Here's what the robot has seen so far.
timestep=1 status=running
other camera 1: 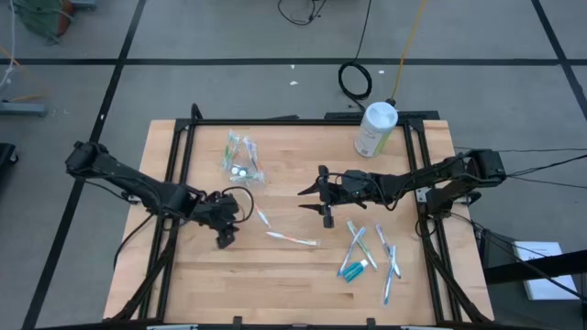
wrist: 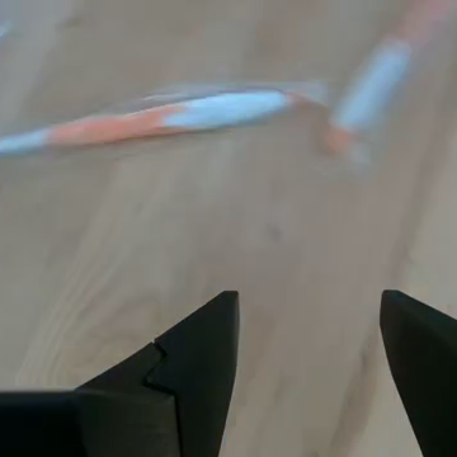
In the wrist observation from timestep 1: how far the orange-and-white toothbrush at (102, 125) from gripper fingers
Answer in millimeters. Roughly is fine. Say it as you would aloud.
One hundred twenty-six millimetres.
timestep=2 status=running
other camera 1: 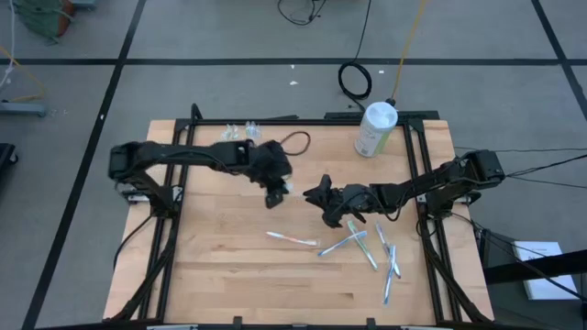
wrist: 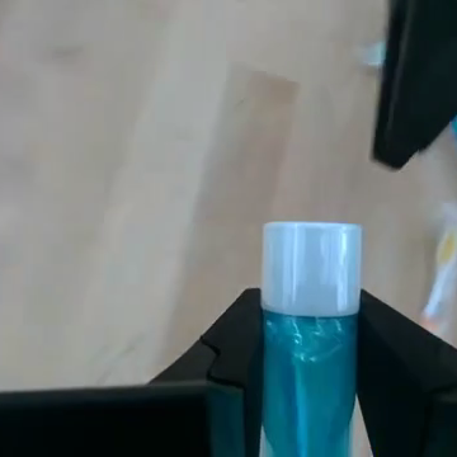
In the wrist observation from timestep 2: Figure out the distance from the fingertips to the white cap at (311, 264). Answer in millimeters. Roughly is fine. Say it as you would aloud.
Twenty-five millimetres.
